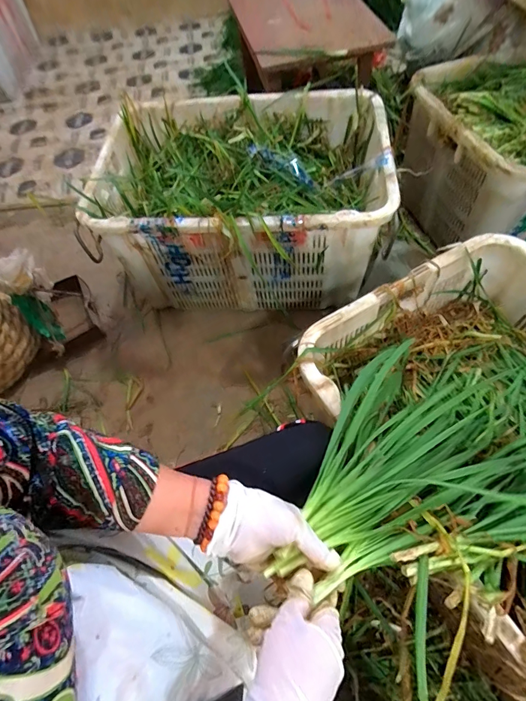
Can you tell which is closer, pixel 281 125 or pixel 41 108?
pixel 281 125

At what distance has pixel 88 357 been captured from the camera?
1108 millimetres

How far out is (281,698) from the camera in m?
0.26

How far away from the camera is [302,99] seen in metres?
1.03

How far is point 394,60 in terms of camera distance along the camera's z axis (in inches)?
66.95

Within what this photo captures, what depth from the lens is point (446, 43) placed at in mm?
1145

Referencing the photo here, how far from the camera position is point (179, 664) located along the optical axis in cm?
29.4

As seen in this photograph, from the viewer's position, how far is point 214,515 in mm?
327

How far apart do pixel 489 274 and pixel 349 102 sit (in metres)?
0.62

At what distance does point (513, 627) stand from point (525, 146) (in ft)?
3.21

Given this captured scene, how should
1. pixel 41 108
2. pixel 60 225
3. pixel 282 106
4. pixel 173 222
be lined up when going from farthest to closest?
pixel 41 108 > pixel 60 225 > pixel 282 106 > pixel 173 222

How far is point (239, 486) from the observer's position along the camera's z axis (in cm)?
35.5

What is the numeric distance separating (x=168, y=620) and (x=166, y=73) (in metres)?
2.71

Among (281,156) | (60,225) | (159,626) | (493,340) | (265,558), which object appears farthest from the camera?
(60,225)

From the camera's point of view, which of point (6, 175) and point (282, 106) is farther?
point (6, 175)

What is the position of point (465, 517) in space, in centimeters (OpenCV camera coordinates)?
(24.1, 19.9, 44.3)

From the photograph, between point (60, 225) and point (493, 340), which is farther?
point (60, 225)

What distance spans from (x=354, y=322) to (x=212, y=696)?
1.688 feet

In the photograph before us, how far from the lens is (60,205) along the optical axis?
1.51 metres

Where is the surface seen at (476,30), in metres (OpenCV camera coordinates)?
(0.614, -0.921, 1.084)

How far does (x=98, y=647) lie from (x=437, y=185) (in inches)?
47.55

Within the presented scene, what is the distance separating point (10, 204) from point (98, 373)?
96.8 centimetres

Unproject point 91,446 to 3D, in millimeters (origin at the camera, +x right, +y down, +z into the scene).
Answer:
(-146, 82, 318)
